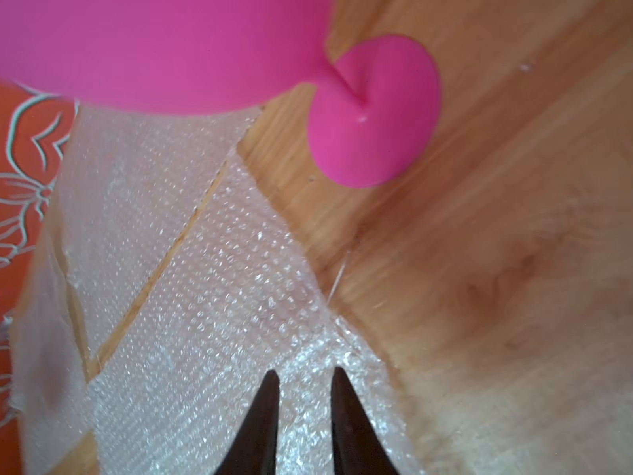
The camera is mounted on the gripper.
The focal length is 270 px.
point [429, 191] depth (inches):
5
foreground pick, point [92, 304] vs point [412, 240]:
point [412, 240]
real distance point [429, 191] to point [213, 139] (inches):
7
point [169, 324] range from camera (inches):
10
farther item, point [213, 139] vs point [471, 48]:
point [213, 139]
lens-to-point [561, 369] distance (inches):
4
